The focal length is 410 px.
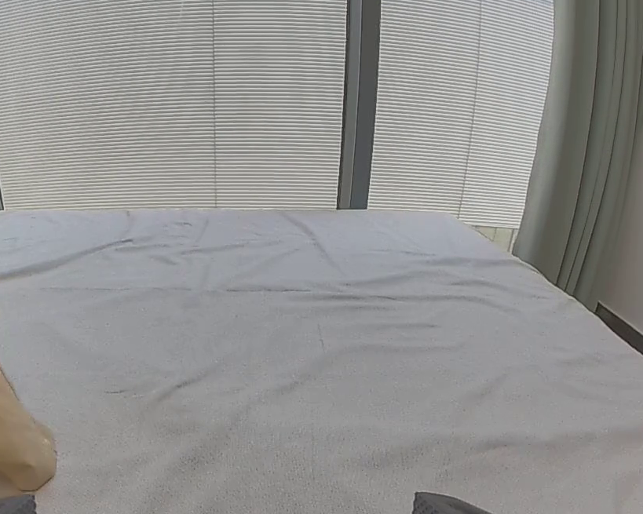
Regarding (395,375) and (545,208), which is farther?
(545,208)

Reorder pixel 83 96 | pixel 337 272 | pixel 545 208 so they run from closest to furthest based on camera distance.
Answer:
pixel 337 272, pixel 83 96, pixel 545 208

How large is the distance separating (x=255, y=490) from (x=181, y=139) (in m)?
1.346

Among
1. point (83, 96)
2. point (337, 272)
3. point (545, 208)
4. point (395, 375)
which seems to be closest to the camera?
point (395, 375)

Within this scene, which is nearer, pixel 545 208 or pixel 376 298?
pixel 376 298

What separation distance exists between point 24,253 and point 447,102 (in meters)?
1.443

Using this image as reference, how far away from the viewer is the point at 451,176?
60.54 inches

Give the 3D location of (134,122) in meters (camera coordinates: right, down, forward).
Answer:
(-0.669, -0.513, 1.368)

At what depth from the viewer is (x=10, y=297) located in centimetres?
63.3

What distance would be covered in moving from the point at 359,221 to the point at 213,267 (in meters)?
0.579

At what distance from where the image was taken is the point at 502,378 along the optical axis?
573 mm

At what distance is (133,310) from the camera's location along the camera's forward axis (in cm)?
65.2

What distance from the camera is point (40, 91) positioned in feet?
4.083

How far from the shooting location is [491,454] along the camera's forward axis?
422 mm

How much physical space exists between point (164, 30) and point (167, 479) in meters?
1.460

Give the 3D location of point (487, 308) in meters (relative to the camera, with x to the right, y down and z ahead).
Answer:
(0.331, 0.097, 0.802)

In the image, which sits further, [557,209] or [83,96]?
[557,209]

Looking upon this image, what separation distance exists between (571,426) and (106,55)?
164.8 centimetres

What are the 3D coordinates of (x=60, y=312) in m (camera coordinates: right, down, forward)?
(-0.453, 0.093, 0.611)

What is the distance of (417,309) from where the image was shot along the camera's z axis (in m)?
0.766

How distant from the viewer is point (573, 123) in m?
1.392

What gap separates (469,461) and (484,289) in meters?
0.539

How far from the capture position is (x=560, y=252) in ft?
5.099
